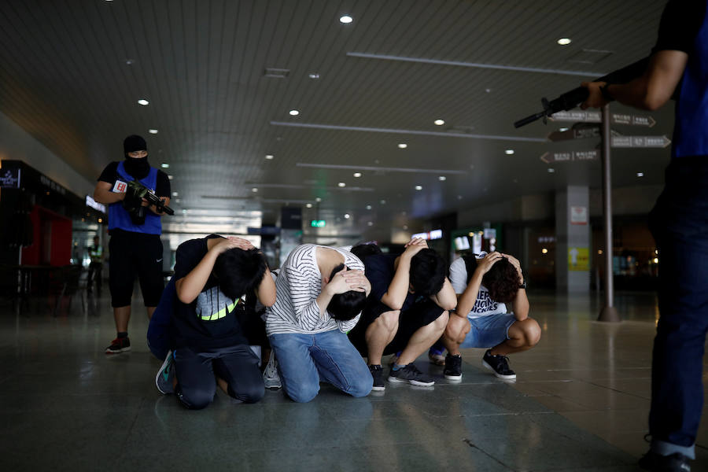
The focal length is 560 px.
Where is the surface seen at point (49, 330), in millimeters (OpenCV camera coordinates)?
(-2944, 910, 5441)

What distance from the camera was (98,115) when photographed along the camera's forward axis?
1004 centimetres

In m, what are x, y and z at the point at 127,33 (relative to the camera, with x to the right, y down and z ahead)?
(-2.66, -2.38, 6.61)

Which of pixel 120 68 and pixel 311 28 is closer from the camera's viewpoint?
pixel 311 28

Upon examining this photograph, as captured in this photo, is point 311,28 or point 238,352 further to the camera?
point 311,28

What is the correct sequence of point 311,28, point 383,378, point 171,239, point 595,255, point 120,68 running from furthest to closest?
point 171,239, point 595,255, point 120,68, point 311,28, point 383,378

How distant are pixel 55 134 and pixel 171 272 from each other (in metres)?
6.01

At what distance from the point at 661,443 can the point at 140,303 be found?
9419 millimetres

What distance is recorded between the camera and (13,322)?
621 cm

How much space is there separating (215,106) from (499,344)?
759 cm

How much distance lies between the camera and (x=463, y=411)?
244cm

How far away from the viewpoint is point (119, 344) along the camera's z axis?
3.92 metres

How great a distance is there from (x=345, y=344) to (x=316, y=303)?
34 cm

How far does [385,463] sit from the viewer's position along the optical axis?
5.75 ft

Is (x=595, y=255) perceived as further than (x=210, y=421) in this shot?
Yes

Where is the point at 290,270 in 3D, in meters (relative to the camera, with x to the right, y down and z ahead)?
(-0.29, 0.16, 2.57)

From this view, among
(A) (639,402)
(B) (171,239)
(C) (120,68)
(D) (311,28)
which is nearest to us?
(A) (639,402)

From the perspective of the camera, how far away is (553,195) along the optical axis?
19672mm

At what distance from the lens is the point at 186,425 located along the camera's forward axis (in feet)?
7.09

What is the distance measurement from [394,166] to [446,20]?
8.77 meters

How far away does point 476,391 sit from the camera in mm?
2852

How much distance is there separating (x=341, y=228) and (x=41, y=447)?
1182 inches

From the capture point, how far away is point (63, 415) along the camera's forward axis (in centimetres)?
227
